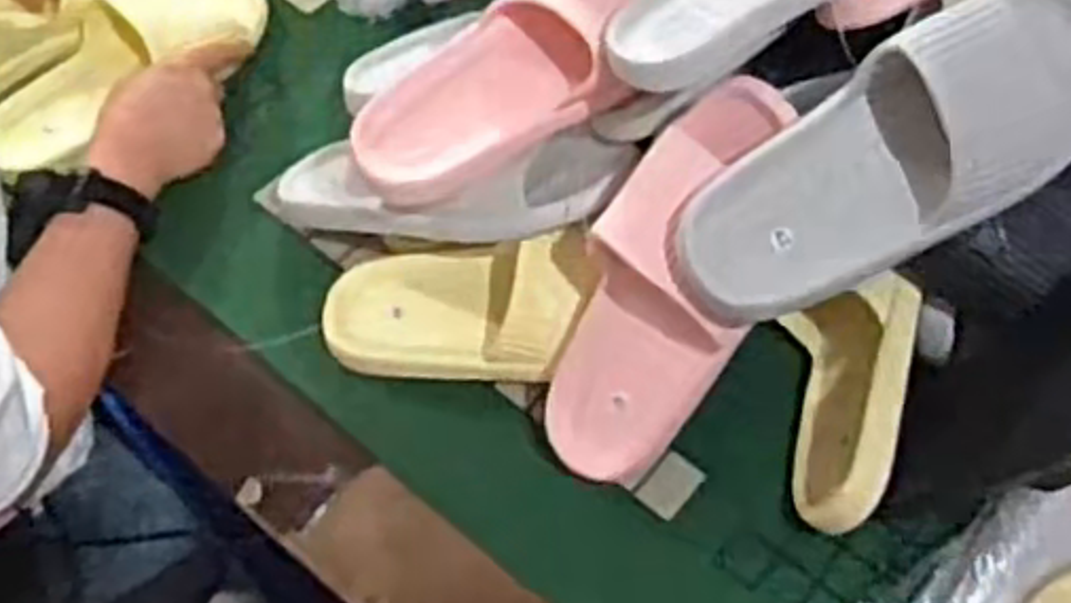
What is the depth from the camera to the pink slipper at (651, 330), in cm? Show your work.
Edge pixels: (726, 82), (615, 488)
Real size across the view ≈ 25.6 cm
Apparent size = √((726 − 615)² + (488 − 82)²) = 421 px
Focal length ≈ 1260 px
Depth = focal length × real size / apparent size = 1260 × 25.6 / 421 = 76.6 cm
